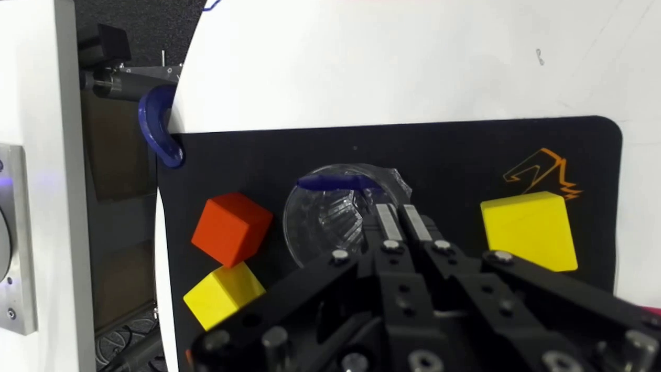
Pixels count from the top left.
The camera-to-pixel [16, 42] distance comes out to 43 cm.
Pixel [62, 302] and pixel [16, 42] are 33 cm apart.
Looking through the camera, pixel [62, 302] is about 46 cm away.
